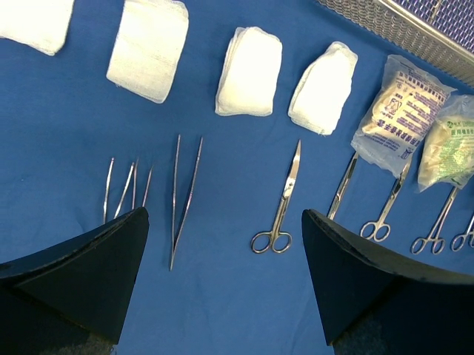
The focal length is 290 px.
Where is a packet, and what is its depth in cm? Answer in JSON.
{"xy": [410, 99], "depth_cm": 29.8}
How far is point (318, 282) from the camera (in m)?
0.121
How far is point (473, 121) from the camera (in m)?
0.358
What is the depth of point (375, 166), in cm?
35.1
